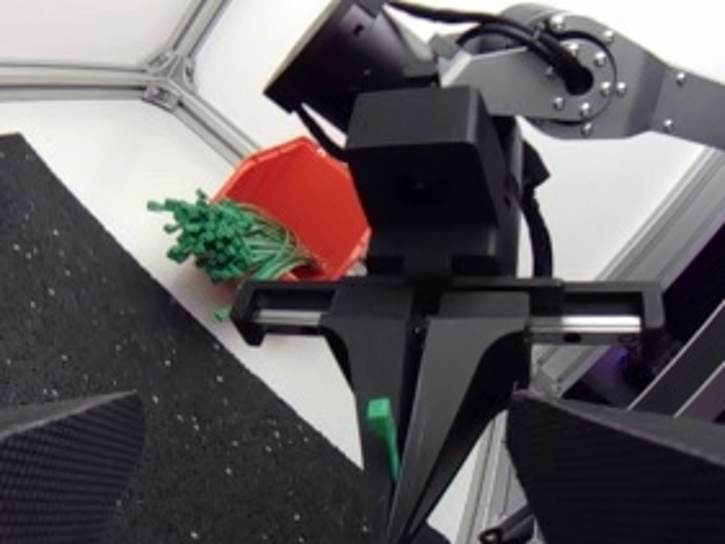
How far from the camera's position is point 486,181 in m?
0.179

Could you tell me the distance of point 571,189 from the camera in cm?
75.2

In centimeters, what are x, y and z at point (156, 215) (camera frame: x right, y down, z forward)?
(-22.3, -6.1, 60.3)

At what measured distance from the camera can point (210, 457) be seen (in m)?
0.388

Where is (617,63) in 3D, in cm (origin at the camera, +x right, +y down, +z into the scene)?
(12.4, -9.9, 25.0)

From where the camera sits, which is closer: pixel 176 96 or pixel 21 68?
pixel 21 68

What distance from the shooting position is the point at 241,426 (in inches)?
17.12

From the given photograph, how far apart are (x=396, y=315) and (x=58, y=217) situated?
39.8 cm

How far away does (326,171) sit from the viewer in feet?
2.341

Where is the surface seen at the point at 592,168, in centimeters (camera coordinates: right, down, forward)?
(31.0, -13.6, 73.7)

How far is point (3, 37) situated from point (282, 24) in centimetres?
40.6

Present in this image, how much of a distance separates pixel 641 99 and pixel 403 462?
21.0 cm

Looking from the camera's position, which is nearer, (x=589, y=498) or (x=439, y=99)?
(x=589, y=498)

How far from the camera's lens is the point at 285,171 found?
2.309 ft

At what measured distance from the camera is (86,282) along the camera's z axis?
437mm

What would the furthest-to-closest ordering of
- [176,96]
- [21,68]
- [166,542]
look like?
[176,96] > [21,68] > [166,542]

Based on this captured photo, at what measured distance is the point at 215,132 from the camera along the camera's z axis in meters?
0.848

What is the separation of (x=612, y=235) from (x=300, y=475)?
544 mm

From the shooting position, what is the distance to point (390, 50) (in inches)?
9.40

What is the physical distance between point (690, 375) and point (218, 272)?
1.216 feet

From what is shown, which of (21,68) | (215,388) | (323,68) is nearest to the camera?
(323,68)

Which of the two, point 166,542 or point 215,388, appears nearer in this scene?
point 166,542

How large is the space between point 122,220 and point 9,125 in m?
0.181
